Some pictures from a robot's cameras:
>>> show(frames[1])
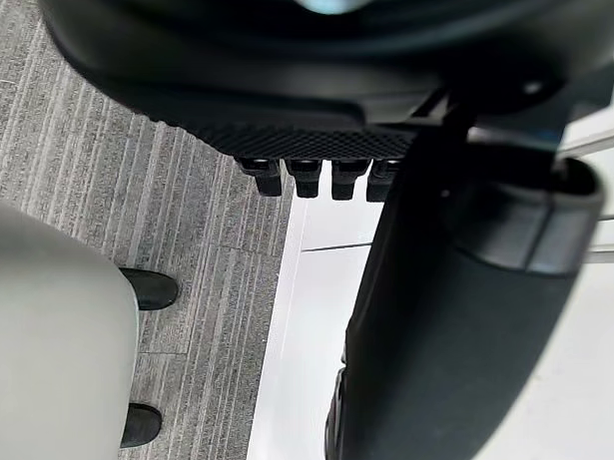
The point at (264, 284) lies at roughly 63.2 cm from the camera.
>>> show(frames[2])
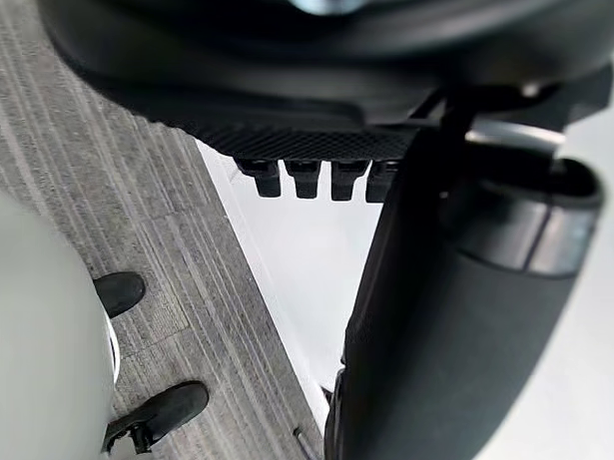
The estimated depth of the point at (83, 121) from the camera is 55.0 cm.
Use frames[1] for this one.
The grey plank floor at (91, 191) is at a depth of 53.8 cm.
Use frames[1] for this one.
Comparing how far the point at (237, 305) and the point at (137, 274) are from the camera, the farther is the point at (237, 305).
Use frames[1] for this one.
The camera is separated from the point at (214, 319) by 58.8 cm.
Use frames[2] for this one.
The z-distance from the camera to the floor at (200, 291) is 59.3 cm.
